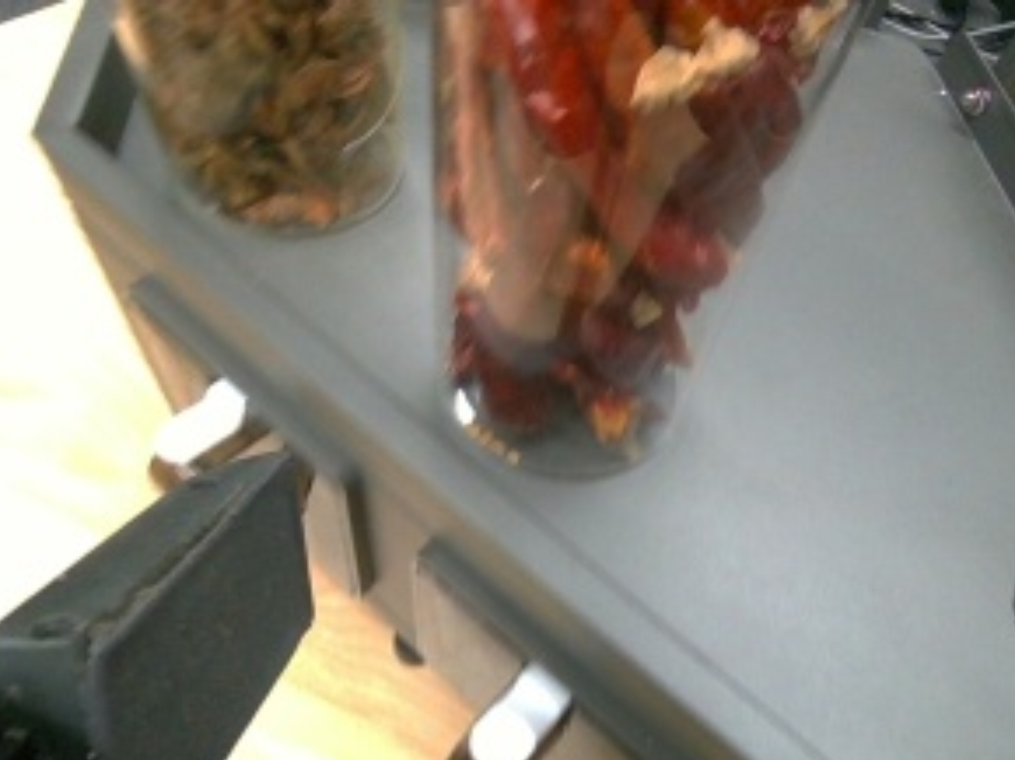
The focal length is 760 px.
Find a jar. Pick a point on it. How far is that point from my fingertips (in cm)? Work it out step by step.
Where the fingertips would meet: at (650, 464), depth ≈ 11.2 cm
Jar: at (267, 75), depth ≈ 17.2 cm
Ahead = object depth - fingertip depth = 17.2 - 11.2 = 6.0 cm
Right of the fingertips ≈ -8.2 cm
Down from the fingertips ≈ -8.5 cm
Distance = √(ahead² + right² + down²) = √(6.0² + (-8.2)² + (-8.5)²) = 13.2 cm
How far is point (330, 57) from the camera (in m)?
0.174
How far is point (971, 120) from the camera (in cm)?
29.0
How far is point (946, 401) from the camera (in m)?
0.213
